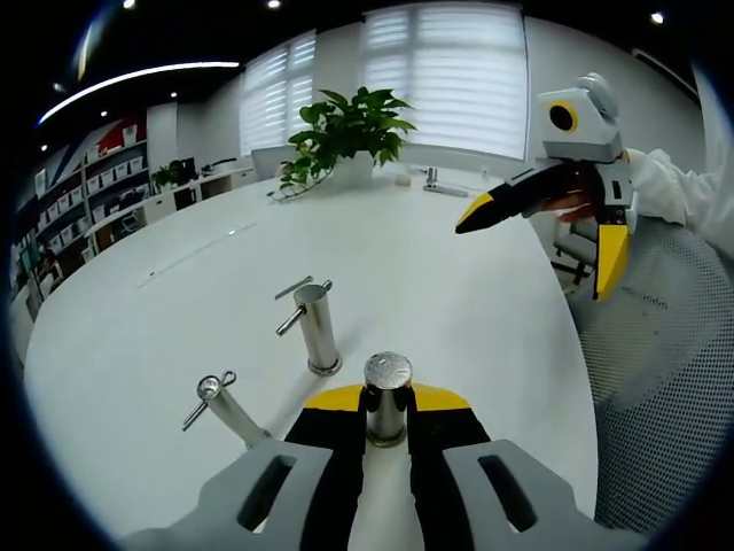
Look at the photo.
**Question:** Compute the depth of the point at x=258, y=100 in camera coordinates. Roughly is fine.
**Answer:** 2557 millimetres from the camera.

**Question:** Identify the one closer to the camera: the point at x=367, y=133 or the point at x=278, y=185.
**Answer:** The point at x=367, y=133 is closer.

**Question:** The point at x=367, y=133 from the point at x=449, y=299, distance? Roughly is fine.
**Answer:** 628 millimetres

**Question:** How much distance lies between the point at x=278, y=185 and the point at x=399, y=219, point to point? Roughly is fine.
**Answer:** Straight line: 685 millimetres.

